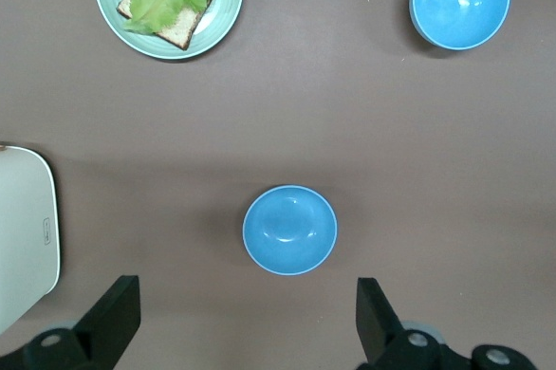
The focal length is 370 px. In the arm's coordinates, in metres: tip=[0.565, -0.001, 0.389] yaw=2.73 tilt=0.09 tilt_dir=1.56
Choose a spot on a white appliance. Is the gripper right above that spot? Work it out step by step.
White appliance: at (11, 206)
Going straight down, the gripper lands at: (257, 143)
Offset right in the picture ≈ -0.298 m
Offset up in the picture ≈ -0.052 m
Picture right, in the arm's axes = (cos(yaw), sin(yaw)) = (cos(2.73), sin(2.73)) = (-0.916, 0.400)
Picture up, in the arm's axes = (-sin(yaw), cos(yaw)) = (-0.400, -0.916)
Move = offset right × picture right + offset up × picture up = -0.298 × (-0.916, 0.400) + (-0.052) × (-0.400, -0.916) = (0.294, -0.072) m
Target = tip + move = (0.565, -0.001) + (0.294, -0.072) = (0.859, -0.073) m
Length of the move = √(0.294² + (-0.072)²) = 0.303 m
Lined up (within 0.02 m)? 0.303 ≥ 0.02, so no
